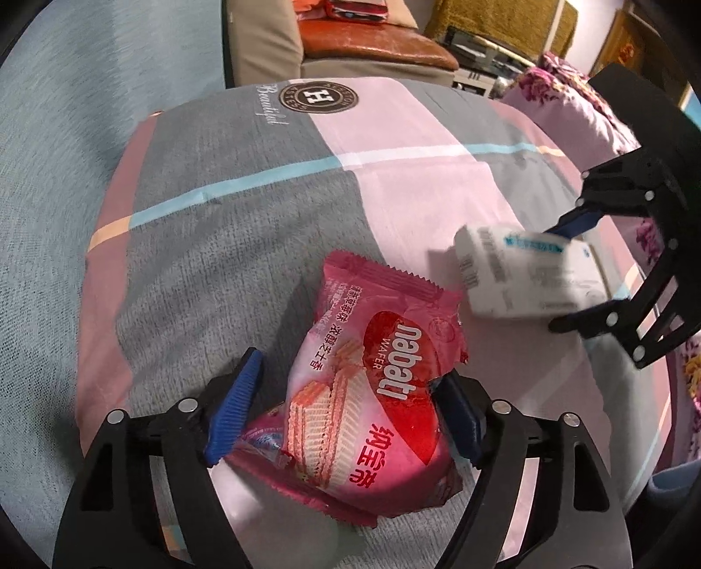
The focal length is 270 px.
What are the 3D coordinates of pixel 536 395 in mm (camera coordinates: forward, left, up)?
(123, -119, -67)

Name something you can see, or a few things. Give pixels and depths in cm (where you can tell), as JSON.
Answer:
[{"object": "orange-brown cushion", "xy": [372, 44]}, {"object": "pink Nabati wafer wrapper", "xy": [372, 394], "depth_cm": 8.4}, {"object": "floral pink quilt", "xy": [569, 87]}, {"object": "blue-grey bed cover", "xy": [53, 197]}, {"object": "box", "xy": [525, 272], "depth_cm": 12.7}]

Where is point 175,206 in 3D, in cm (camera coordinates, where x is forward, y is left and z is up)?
(15.0, 11.2, 5.2)

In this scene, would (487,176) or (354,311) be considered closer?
(354,311)

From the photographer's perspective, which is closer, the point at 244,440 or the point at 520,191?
the point at 244,440

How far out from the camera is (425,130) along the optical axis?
219mm

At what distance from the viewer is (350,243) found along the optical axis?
15.2 cm

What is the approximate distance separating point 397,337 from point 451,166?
0.557 feet

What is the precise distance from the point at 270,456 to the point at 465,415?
0.214 ft

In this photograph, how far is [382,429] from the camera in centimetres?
7.7

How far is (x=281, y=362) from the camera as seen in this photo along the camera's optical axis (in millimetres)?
120

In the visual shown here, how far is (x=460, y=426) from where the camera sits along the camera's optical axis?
2.85 inches

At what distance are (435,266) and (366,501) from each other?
0.416ft

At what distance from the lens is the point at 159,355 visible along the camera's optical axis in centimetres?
11.1

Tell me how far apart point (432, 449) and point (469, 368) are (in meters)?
0.067

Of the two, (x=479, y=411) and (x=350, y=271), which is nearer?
(x=479, y=411)

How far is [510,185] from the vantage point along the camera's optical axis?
0.654 ft

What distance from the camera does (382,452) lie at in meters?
0.073
